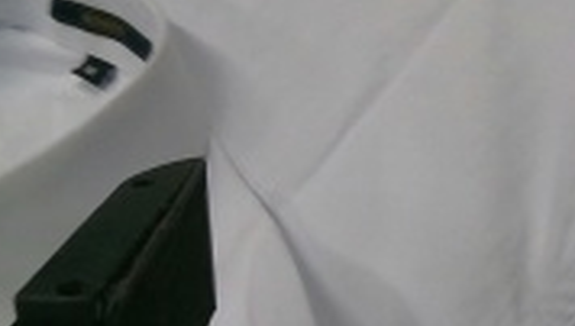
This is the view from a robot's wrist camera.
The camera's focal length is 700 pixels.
Which is nearer to us in this shot, the surface at (534, 295) or the surface at (289, 98)? Answer: The surface at (534, 295)
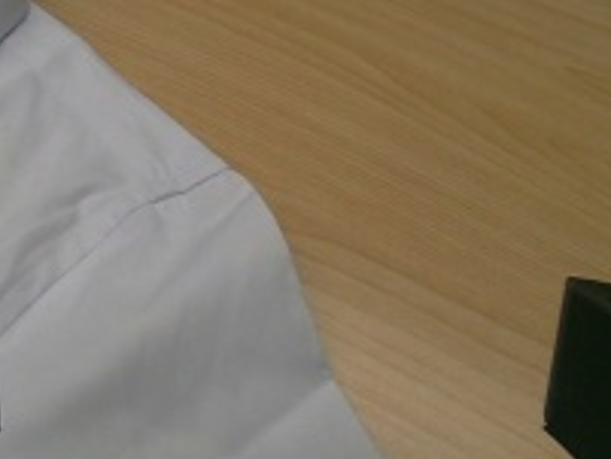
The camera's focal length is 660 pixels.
Which is nearer to us in this shot, the surface at (80, 256) or the surface at (317, 217)? Answer: The surface at (80, 256)
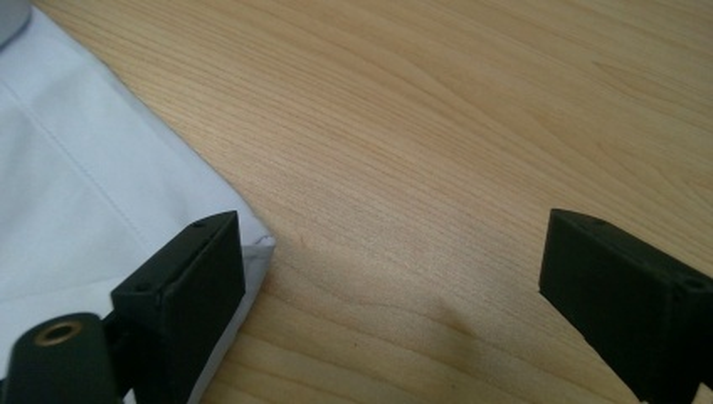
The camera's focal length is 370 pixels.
Which is nearer to us in this shot, the surface at (81, 354) or the surface at (327, 86)? Answer: The surface at (81, 354)
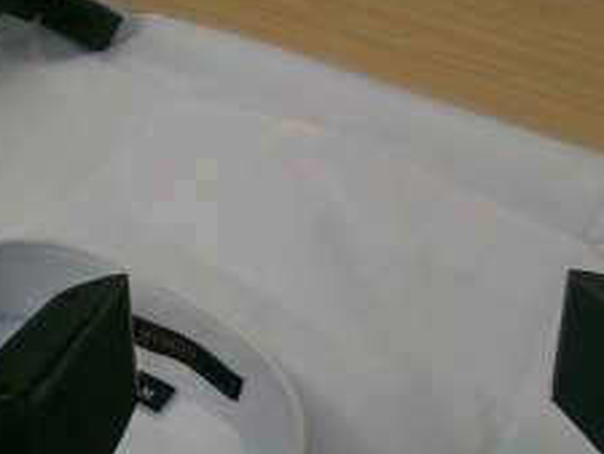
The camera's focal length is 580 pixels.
Which is nearer to us in this shot, the surface at (154, 194) or the surface at (33, 71)? Answer: The surface at (154, 194)
